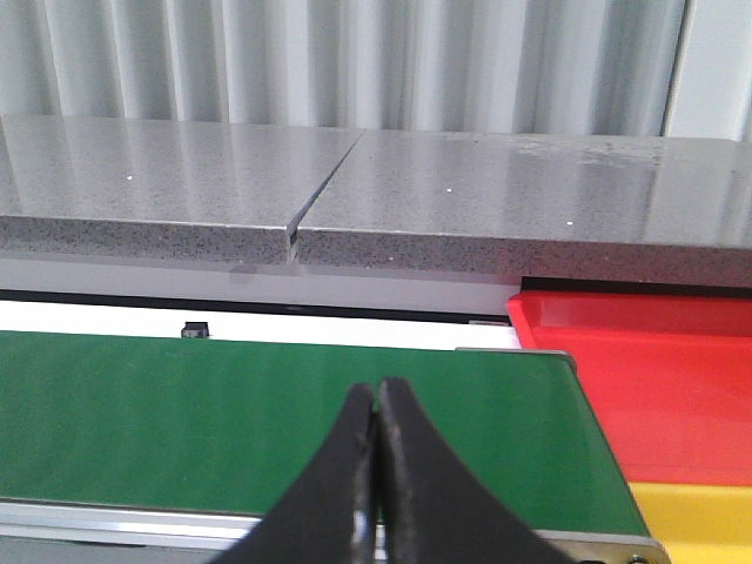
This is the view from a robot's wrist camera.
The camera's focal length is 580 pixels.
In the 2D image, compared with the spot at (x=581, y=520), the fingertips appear higher.
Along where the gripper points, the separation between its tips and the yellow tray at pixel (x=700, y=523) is 0.16 metres.
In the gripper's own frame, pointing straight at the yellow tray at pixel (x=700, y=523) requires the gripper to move down.
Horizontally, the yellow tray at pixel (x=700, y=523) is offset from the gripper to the right.
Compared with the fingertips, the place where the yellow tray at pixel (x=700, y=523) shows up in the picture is lower.
